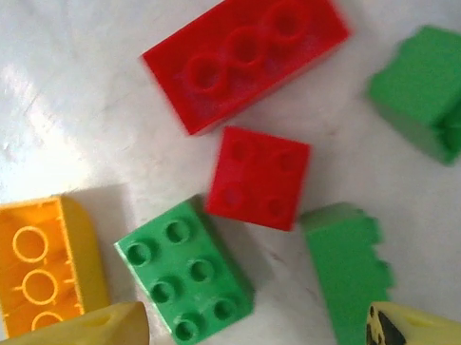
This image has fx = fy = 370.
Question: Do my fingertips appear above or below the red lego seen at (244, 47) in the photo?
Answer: In the photo, the fingertips are below the red lego seen at (244, 47).

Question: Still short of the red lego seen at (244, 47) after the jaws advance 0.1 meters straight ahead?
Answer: nope

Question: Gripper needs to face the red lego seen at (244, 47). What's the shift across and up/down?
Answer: You'd go 0.004 meters to the left and 0.058 meters up.

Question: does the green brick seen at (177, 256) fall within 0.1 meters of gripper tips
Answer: yep

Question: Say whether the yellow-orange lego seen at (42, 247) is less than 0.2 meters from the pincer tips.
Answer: yep

